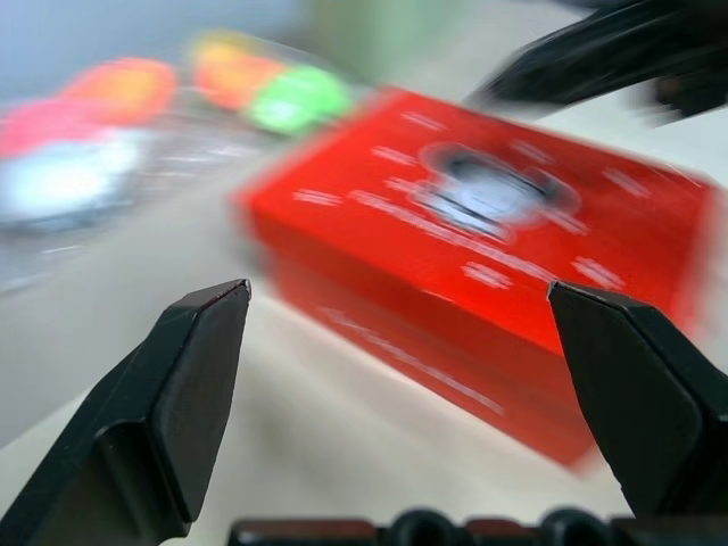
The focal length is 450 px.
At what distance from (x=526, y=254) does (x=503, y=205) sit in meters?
0.034

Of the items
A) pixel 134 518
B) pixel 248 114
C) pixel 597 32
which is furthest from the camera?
pixel 248 114

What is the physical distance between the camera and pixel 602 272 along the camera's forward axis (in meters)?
0.178

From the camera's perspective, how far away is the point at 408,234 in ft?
0.653

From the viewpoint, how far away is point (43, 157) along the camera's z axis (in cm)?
32.6

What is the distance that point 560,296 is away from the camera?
0.103 meters

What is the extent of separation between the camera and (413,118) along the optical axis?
0.894 ft

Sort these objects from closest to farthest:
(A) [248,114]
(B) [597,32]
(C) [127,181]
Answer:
1. (B) [597,32]
2. (C) [127,181]
3. (A) [248,114]

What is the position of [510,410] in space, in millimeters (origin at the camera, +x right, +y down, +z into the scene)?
(66, 59, 196)

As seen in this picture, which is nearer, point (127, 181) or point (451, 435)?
point (451, 435)

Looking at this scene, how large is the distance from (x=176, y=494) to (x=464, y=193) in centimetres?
18.7

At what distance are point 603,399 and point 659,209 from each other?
0.538 ft

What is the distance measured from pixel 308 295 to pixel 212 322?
16.7 centimetres

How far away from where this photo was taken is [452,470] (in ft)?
0.654

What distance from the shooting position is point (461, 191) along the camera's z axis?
21.9cm

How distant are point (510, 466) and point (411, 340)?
7.2cm

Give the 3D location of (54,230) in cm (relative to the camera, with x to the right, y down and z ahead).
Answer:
(-21.7, -3.3, 31.4)

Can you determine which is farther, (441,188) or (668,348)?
(441,188)

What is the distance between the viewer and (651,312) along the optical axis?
0.254ft

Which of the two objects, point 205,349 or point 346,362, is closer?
point 205,349

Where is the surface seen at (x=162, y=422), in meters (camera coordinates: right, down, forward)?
(-0.027, 0.020, 0.060)

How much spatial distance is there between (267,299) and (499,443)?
15.5 cm

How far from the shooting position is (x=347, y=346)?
0.820 ft
